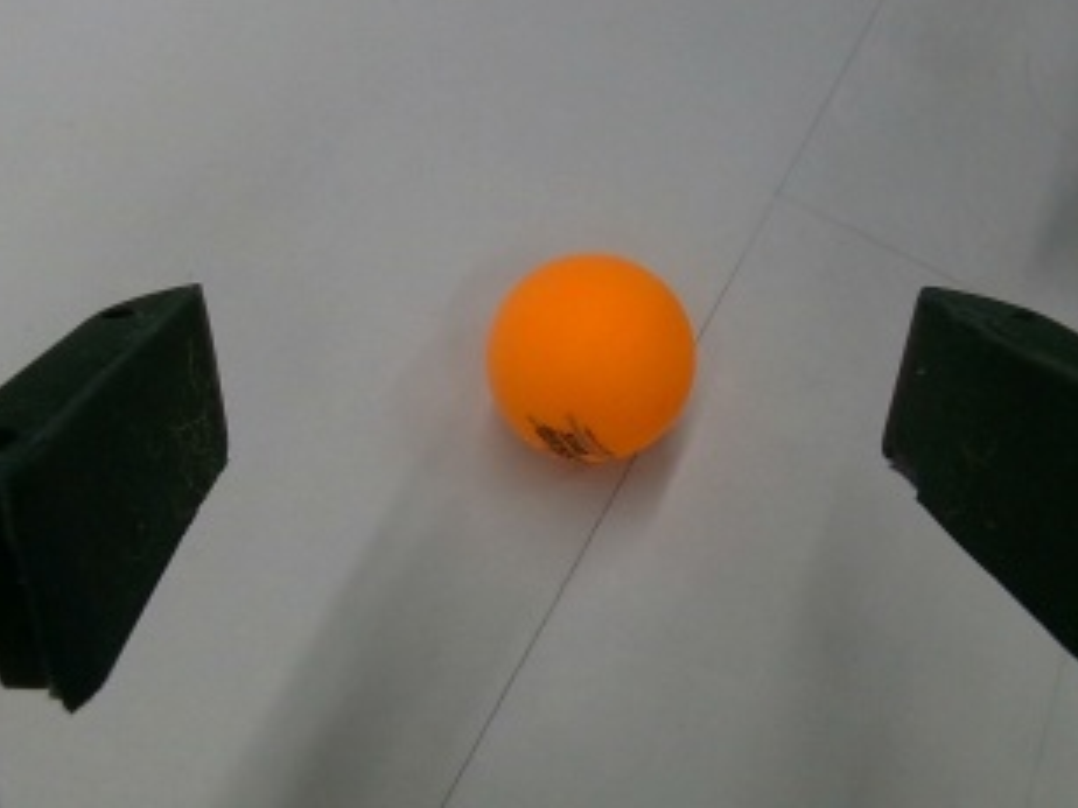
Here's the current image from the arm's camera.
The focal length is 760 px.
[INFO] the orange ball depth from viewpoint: 131 mm
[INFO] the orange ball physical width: 38 mm
